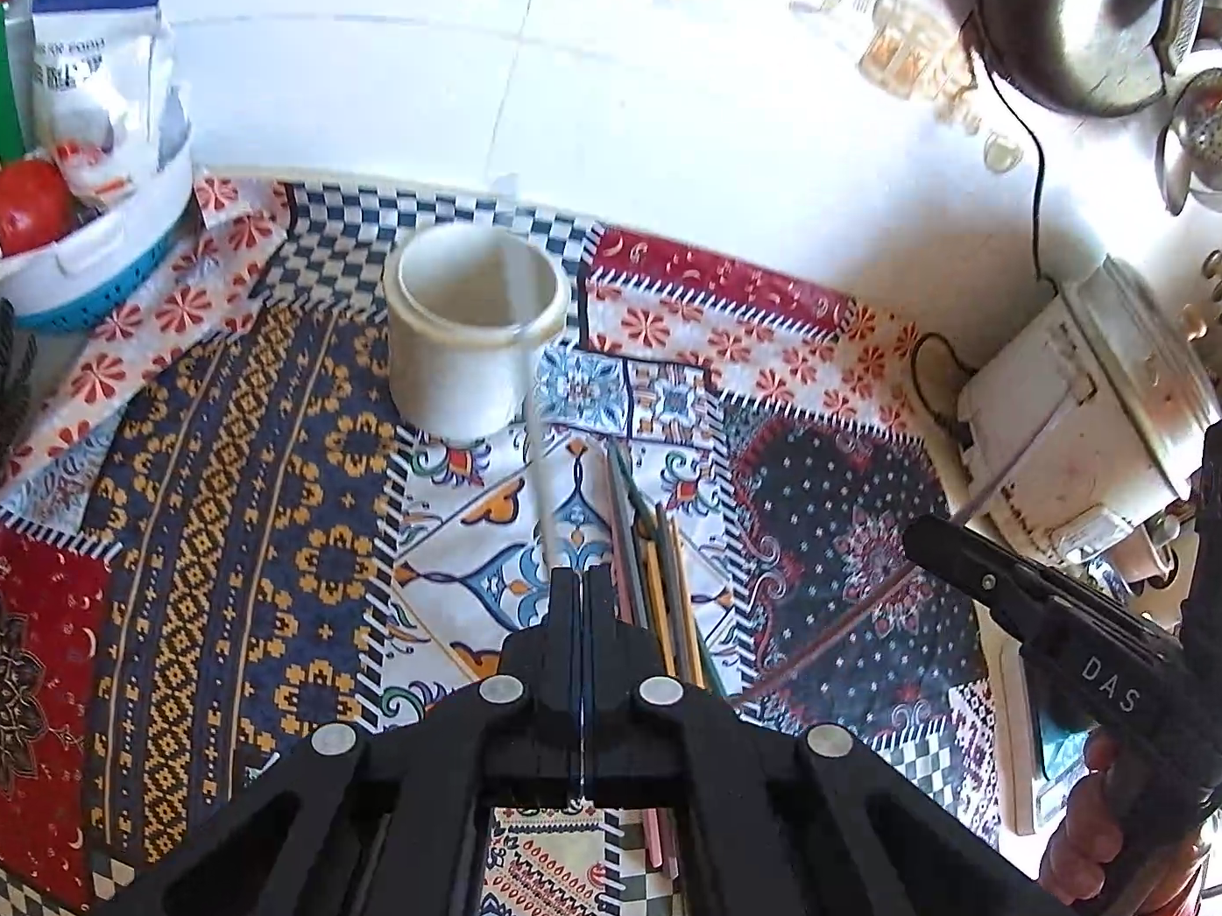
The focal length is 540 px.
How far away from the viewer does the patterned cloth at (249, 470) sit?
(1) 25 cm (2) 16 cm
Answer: 1
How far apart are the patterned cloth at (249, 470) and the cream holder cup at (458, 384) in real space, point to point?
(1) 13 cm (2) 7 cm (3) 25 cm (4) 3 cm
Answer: 1
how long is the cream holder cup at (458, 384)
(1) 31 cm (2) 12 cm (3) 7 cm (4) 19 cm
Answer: 2
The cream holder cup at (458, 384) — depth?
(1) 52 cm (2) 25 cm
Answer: 2
